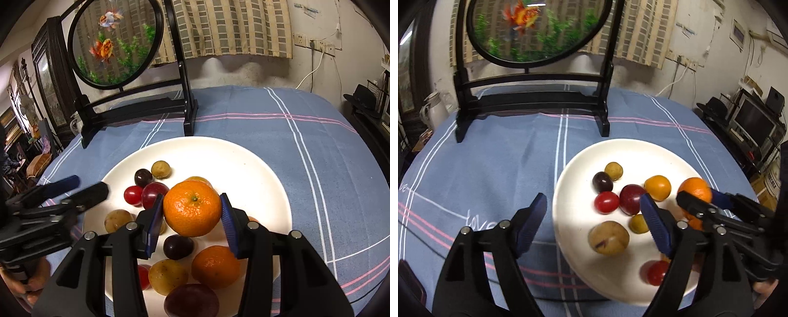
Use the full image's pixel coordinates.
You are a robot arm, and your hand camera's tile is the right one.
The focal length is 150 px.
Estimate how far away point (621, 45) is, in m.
0.70
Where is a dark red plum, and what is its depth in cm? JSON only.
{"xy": [631, 199], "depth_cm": 16.6}
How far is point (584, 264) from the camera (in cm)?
11.6
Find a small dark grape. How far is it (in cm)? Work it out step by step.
Location: (602, 181)
Opposite edges: (592, 183), (612, 180)
Span in pixels = √((612 − 592)² + (183 − 180)²) = 20 px
True span ≈ 2.6 cm
Distance = focal length × true span / span in pixels = 150 × 2.6 / 20 = 19.5 cm
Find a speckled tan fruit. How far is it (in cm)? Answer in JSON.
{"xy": [609, 238], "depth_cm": 12.9}
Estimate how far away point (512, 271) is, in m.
0.04
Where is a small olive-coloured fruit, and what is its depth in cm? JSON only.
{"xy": [638, 224], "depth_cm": 15.6}
